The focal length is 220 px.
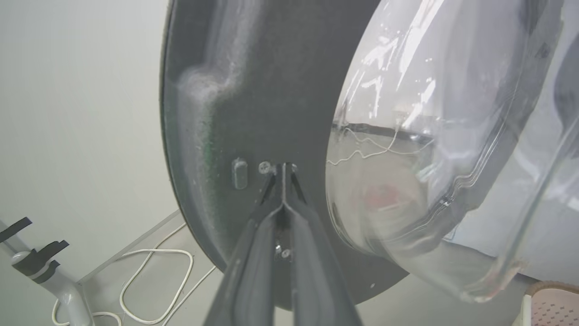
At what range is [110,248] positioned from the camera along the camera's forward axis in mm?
824

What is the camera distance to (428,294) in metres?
0.530

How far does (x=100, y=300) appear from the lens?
0.753 meters

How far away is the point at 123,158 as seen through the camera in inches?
29.95

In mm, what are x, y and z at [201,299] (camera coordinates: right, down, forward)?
(-273, 454, 697)

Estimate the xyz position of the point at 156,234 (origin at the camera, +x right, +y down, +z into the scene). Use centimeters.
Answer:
(-58.7, 35.1, 98.7)

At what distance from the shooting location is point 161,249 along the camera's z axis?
0.916 metres

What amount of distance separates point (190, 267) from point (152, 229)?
26.3 cm

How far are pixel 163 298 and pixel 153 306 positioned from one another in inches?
1.40

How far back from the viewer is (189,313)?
2.173ft

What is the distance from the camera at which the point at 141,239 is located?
2.992 feet

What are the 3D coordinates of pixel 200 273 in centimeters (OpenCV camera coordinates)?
(-30.9, 41.7, 78.3)

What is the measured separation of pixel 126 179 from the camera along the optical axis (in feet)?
2.599

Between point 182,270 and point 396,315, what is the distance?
71.0cm

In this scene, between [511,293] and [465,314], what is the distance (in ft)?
0.401

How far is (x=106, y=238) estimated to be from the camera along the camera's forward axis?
0.802 metres
